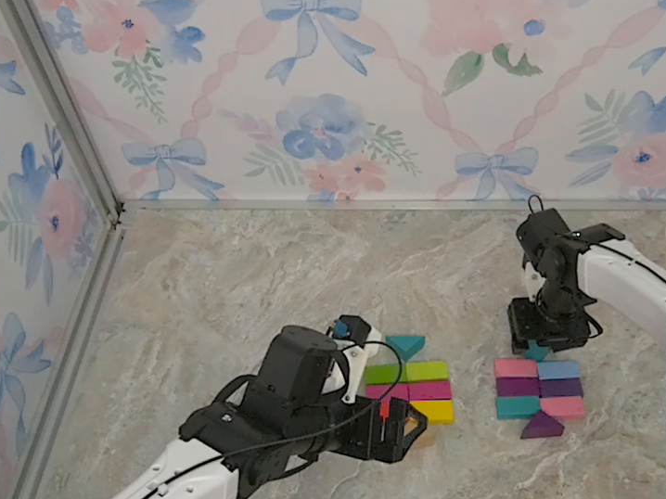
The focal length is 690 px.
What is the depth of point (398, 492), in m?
0.907
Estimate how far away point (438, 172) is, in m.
1.226
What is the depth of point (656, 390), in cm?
100.6
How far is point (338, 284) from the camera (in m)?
1.125
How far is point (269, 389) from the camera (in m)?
0.638
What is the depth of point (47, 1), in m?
0.968
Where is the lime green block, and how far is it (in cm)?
(419, 371), 101.5 cm
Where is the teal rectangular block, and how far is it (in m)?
(507, 407), 0.986 m
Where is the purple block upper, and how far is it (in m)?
(508, 386), 0.998 m
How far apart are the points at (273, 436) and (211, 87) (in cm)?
67.5
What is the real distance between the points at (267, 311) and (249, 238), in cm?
16.0
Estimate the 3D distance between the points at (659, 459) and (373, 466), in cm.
38.7
